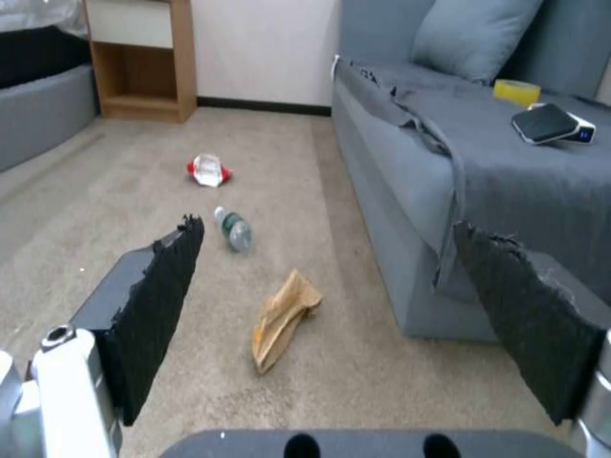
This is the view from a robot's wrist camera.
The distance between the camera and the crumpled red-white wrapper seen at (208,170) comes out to 1106 millimeters.
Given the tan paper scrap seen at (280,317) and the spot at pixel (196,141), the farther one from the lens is the spot at pixel (196,141).
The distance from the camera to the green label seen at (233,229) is 802 millimeters.
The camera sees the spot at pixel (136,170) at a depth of 1149 millimeters.
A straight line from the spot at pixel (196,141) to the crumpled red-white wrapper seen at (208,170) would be 395 millimeters long.
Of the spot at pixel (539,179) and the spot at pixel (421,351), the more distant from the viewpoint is the spot at pixel (421,351).
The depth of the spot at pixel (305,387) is 563 millimeters.
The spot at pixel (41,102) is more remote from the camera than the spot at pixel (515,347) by 1070 millimeters.
